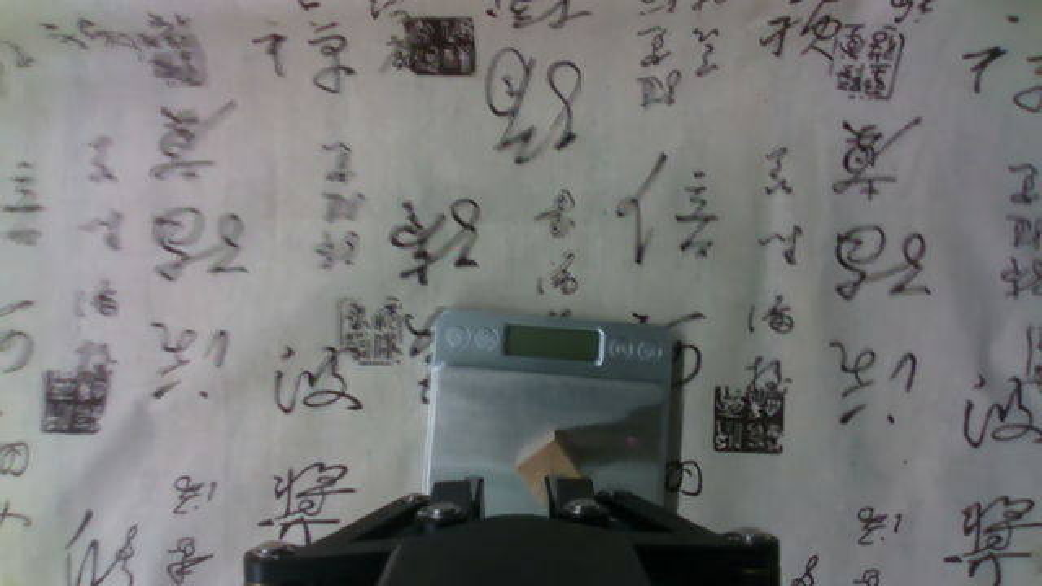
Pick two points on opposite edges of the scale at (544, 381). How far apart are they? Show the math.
True size ≈ 10.2 cm
Opposite edges: (430, 409), (669, 426)
Size in the image = √((669 - 430)² + (426 - 409)²) = 240 px
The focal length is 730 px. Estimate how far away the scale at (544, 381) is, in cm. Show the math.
Distance = focal length × true size / size in the image = 730 × 10.2 / 240 = 31.0 cm
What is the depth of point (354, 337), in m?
0.327
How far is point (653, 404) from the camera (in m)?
0.313
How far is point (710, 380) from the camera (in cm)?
32.2
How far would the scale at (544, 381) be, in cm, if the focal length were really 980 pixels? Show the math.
Distance = focal length × true size / size in the image = 980 × 10.2 / 240 = 41.6 cm
